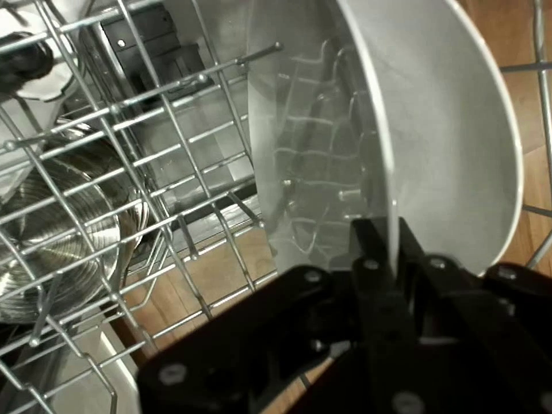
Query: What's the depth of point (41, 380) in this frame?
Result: around 53.1 centimetres
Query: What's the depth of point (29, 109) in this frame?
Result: around 29.6 centimetres
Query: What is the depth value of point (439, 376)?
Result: around 7.9 centimetres
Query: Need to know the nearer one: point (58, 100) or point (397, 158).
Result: point (397, 158)
